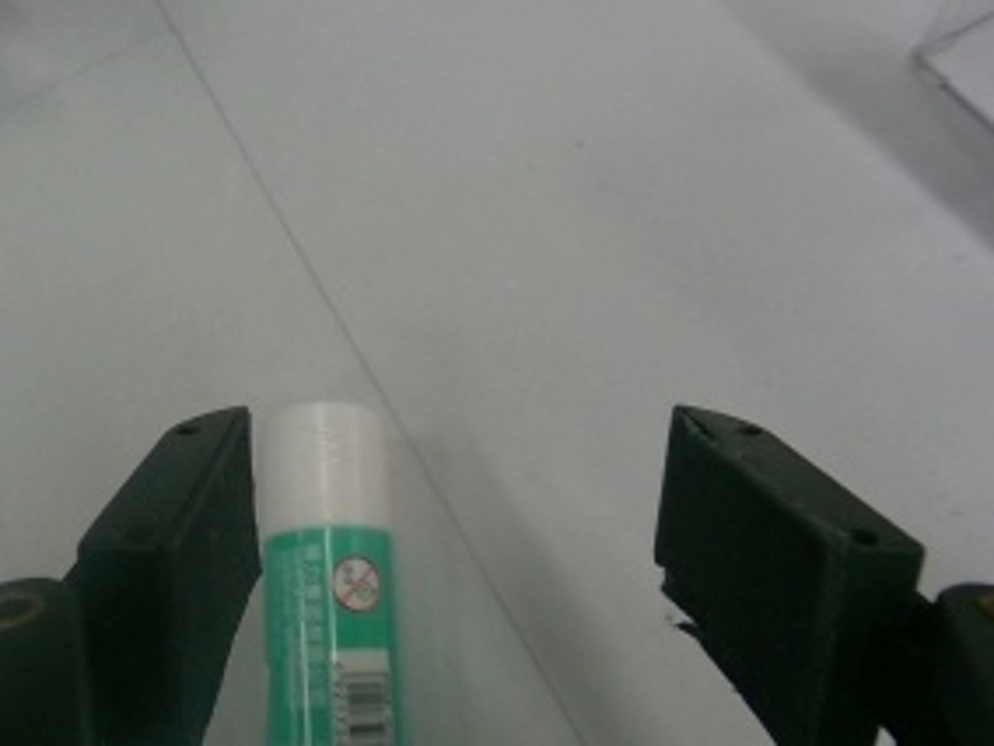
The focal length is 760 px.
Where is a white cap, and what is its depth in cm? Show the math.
Position in the image: (323, 450)
Opposite edges: (317, 403), (324, 522)
Apparent span = sqrt((324 - 317)**2 + (522 - 403)**2) = 119 px
True span ~ 2.4 cm
Depth = focal length * true span / apparent span = 760 * 2.4 / 119 = 15.3 cm
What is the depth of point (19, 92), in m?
0.226
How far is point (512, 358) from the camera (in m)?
0.175
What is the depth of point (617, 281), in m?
0.179
